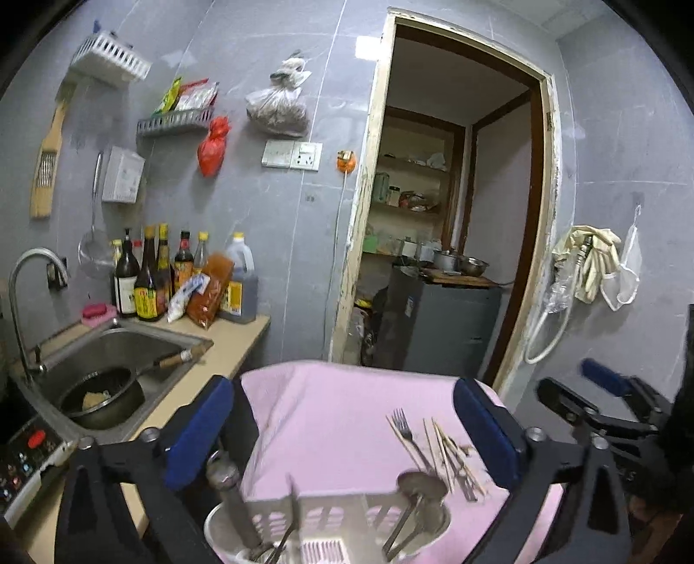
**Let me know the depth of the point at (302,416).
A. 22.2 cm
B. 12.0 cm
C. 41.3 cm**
C.

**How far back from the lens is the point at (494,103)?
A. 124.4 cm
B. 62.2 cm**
A.

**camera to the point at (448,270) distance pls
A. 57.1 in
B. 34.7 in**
A.

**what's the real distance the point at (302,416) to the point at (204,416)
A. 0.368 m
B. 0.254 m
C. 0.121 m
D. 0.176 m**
A.

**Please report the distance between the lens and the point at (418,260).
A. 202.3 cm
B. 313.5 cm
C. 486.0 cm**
A.

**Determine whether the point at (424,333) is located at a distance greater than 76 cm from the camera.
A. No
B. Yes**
B.

